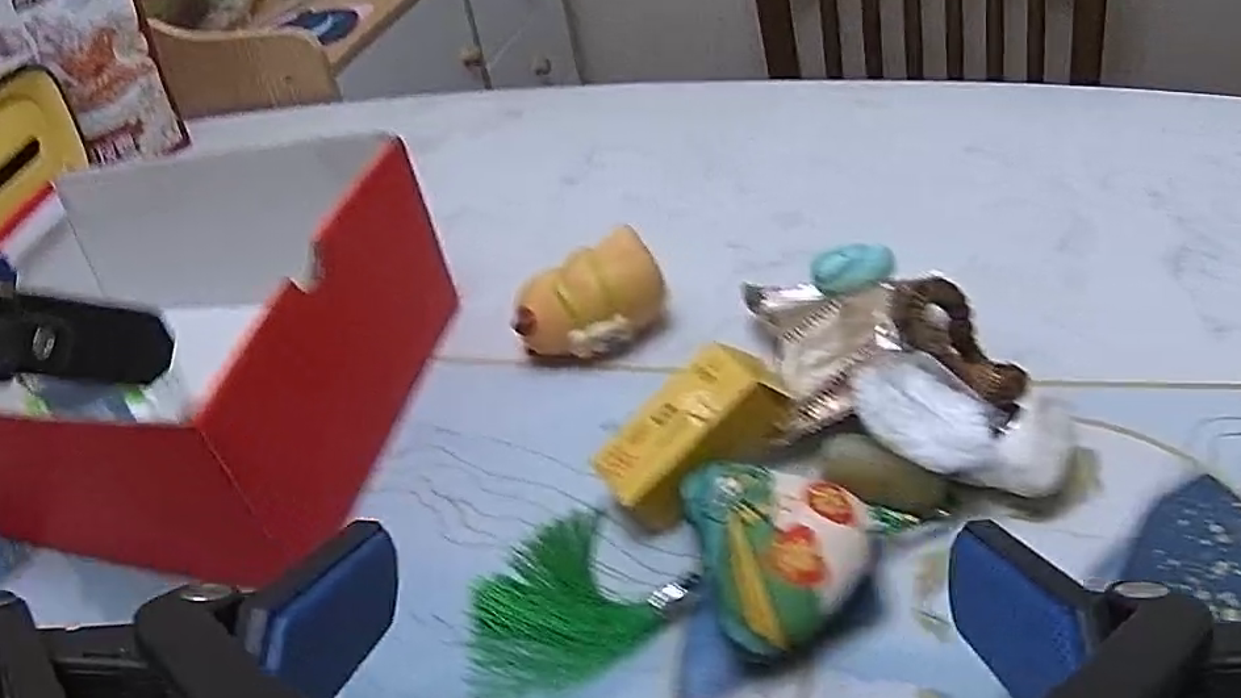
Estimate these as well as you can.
### Picture a shutter sliding down over the image from the top. Which gets covered first: the green tassel or the yellow duck-like toy?
The yellow duck-like toy

### If the yellow duck-like toy were nudged slightly rightward in the image, would it get farther sideways from the green pouch?
No

### Which direction, left or right from the camera's perspective, does the green tassel travel if someone pushes it directly toward the green pouch?
Right

### Sorting the green pouch and the yellow duck-like toy by pixel row counted from the top, largest first, which ends up first in the list: the yellow duck-like toy or the green pouch?
The green pouch

